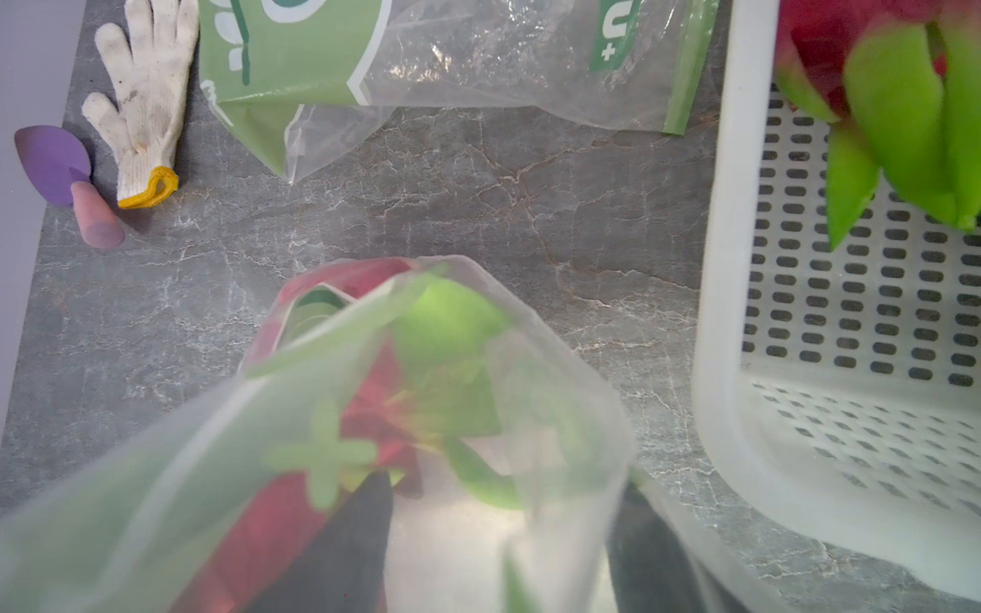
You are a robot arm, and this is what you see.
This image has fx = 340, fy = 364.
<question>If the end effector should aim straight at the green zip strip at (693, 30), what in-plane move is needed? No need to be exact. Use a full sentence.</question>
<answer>The gripper is lined up with the green zip strip at (693, 30) once it moves 0.09 m to the right and 0.12 m up.</answer>
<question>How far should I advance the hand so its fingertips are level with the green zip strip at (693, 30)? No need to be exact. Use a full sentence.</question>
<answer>For the fingertips to be even with the green zip strip at (693, 30), the arm must advance 0.14 m.</answer>
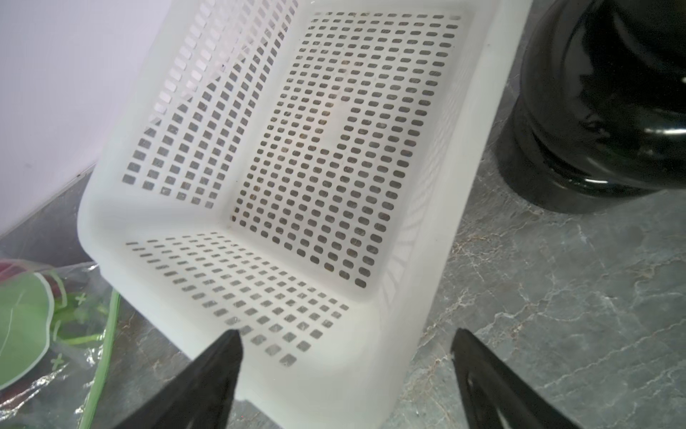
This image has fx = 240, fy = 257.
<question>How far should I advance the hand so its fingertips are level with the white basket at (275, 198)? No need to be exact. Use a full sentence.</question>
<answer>For the fingertips to be even with the white basket, the arm must advance 0.17 m.</answer>
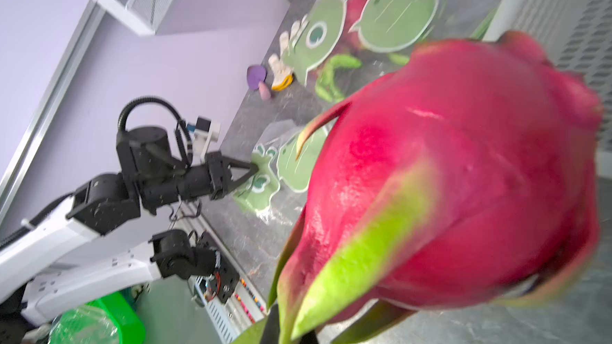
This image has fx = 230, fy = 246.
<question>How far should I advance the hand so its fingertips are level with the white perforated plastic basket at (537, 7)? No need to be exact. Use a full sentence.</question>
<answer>For the fingertips to be even with the white perforated plastic basket at (537, 7), the arm must advance 0.23 m.</answer>
